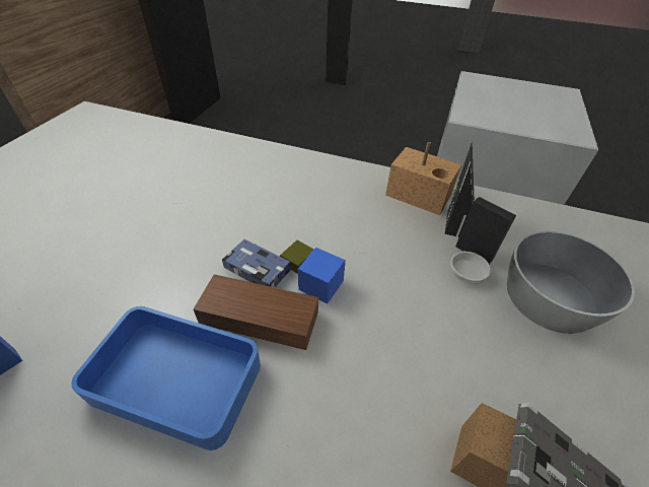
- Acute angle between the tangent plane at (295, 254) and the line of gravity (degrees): 90
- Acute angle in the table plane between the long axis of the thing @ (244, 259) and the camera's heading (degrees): 60
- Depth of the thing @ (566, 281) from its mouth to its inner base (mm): 51
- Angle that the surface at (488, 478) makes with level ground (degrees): 90
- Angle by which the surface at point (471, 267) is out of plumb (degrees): 88
